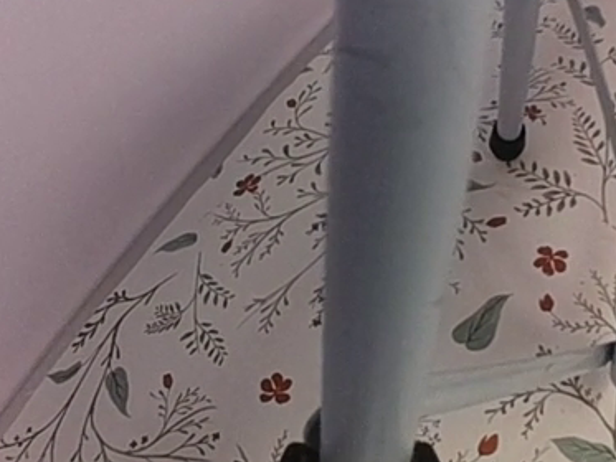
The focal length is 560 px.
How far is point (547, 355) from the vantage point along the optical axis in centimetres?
21.9

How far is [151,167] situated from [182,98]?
0.179 ft

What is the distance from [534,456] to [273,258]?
0.567ft

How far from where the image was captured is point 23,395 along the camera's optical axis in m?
0.312

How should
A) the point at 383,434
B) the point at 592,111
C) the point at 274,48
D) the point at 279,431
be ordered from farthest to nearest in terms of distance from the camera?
the point at 274,48 > the point at 592,111 > the point at 279,431 > the point at 383,434

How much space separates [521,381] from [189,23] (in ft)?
1.032

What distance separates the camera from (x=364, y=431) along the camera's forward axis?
0.068 meters

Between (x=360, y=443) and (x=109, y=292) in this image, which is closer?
(x=360, y=443)

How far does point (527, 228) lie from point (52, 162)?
0.910 feet

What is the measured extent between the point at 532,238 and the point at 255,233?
0.156 m

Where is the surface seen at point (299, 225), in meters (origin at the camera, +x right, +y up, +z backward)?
(-0.005, 0.003, -0.319)

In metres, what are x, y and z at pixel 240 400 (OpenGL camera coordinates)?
(-0.033, -0.081, -0.261)

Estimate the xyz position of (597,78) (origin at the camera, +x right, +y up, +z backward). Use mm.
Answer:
(178, 93, -307)

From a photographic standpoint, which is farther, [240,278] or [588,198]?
[240,278]

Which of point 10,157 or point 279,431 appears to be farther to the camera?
point 10,157

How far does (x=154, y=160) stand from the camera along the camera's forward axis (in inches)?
15.16

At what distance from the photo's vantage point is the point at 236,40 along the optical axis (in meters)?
0.413

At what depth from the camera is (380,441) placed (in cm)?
6.9

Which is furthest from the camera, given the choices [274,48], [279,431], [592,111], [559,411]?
[274,48]

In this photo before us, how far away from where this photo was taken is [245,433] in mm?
249

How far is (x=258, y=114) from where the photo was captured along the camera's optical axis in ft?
1.353

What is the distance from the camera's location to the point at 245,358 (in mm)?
275
